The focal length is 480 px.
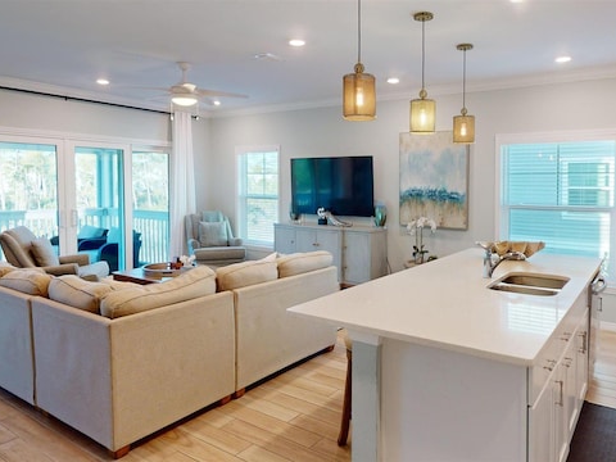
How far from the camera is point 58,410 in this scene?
294cm

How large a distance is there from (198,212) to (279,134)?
1884 mm

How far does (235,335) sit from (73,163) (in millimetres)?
4272

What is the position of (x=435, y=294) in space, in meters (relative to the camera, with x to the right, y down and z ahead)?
(0.65, 0.32, 2.38)

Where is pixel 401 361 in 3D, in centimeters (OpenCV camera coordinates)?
(38, 54, 195)

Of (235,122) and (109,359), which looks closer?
(109,359)

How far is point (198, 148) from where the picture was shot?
791cm

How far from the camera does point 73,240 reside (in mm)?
6418

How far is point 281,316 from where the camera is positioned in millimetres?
3577

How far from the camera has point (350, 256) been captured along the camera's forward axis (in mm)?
6073

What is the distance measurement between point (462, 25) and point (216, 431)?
10.6 ft

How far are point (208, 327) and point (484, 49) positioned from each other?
3.17m

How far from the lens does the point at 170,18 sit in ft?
11.6

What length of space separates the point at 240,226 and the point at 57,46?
3.93 metres

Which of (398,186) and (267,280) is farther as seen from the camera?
(398,186)

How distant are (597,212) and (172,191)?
5.66 m

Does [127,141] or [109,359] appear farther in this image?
[127,141]

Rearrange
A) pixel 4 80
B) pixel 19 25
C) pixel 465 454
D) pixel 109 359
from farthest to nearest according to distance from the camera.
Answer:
pixel 4 80 > pixel 19 25 > pixel 109 359 > pixel 465 454

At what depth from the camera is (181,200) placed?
7.35m

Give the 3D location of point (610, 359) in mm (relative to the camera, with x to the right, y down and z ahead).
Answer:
(2527, 1080, 3817)

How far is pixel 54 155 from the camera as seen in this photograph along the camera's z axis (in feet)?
20.4

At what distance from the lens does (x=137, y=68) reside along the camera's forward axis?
5.07m

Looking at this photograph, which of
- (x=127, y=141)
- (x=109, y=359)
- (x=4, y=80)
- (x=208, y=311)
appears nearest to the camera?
(x=109, y=359)
